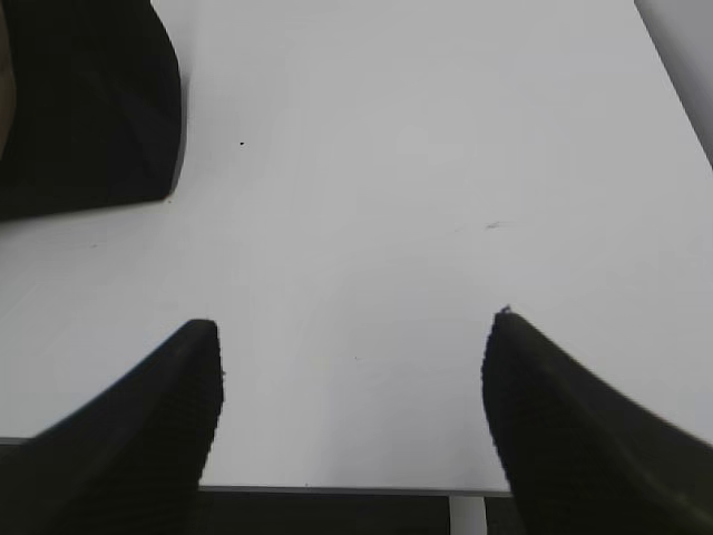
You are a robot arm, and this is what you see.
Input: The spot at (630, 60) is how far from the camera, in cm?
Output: approx. 47.8 cm
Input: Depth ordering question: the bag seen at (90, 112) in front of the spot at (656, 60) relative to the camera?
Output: yes
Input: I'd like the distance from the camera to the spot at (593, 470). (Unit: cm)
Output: approx. 7.3 cm
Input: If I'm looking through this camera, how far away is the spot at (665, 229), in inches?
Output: approx. 15.0 in
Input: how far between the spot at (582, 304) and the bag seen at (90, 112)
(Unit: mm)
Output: approx. 342 mm
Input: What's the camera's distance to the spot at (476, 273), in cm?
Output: approx. 36.5 cm
